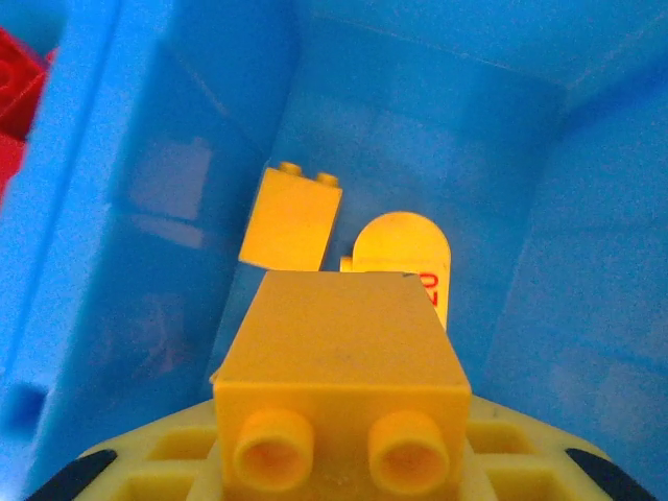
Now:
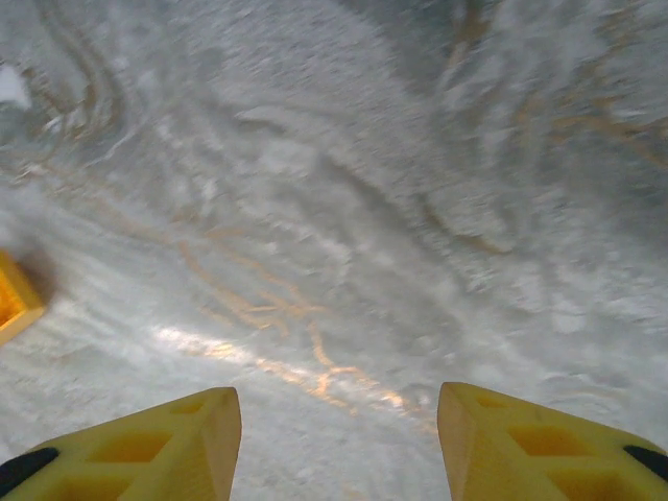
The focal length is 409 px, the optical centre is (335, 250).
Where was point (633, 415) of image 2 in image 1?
out of view
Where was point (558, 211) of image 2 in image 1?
out of view
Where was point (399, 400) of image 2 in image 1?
out of view
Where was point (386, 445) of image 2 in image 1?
out of view
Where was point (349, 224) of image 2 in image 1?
out of view
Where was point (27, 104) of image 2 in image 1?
out of view
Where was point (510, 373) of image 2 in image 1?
out of view
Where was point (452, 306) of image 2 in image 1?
out of view
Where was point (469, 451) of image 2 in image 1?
on the gripper
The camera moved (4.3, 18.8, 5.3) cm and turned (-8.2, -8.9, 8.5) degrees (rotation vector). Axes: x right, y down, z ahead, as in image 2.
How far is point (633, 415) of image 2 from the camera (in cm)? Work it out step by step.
Same point in image 1: out of view, so can't triangulate
Depth by eye ≈ 15.6 cm
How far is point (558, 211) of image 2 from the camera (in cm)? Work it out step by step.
Same point in image 1: out of view, so can't triangulate
Depth by eye ≈ 15.1 cm
